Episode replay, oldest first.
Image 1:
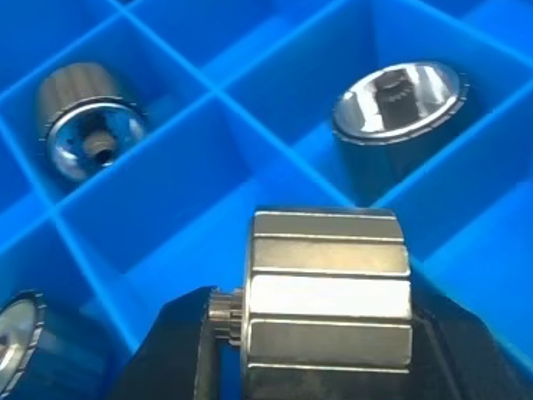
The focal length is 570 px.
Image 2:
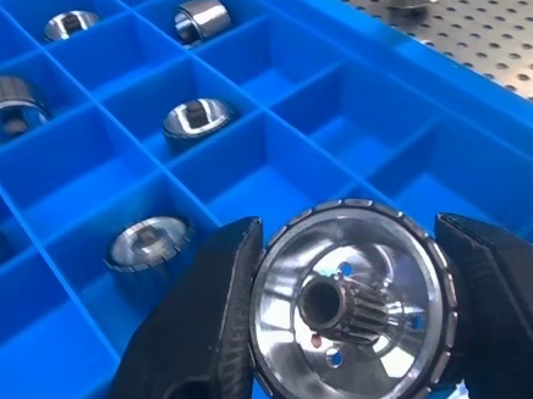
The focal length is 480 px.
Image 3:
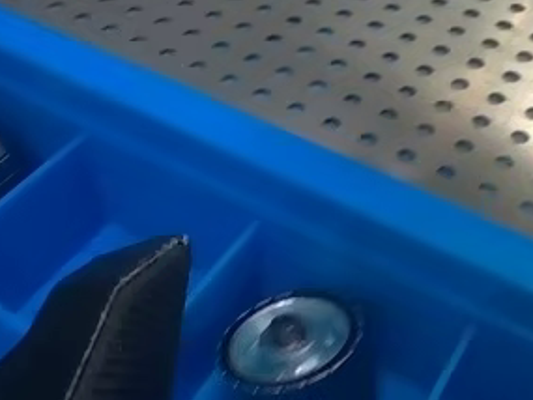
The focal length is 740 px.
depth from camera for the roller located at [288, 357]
From the lens, the roller located at [288, 357] is about 16.4 centimeters away.
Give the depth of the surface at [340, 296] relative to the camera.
The surface at [340, 296] sits 17.4 centimeters from the camera.
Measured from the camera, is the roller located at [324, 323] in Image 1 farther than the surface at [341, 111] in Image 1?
No.
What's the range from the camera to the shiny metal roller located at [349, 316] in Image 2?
In camera coordinates, the shiny metal roller located at [349, 316] in Image 2 has a depth of 8.3 centimeters.
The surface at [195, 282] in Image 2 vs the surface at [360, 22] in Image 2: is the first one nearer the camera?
Yes.
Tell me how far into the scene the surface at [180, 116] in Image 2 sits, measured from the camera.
Measured from the camera, the surface at [180, 116] in Image 2 is 22.3 centimeters away.
